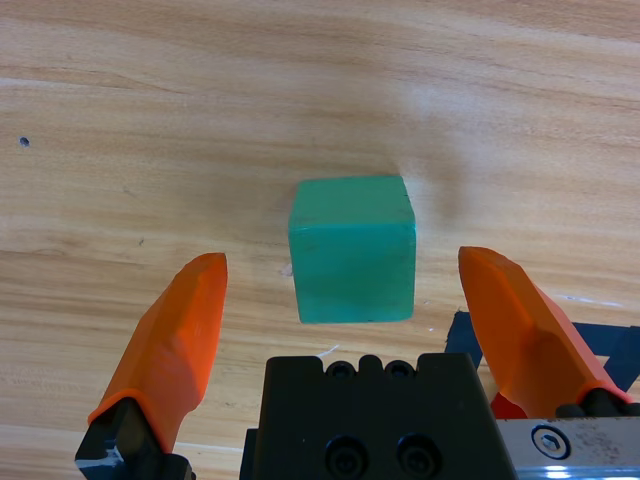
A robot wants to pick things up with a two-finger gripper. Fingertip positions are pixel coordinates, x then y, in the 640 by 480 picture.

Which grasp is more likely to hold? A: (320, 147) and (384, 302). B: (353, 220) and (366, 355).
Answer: A

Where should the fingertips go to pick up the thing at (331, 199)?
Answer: [[274, 236], [433, 229]]

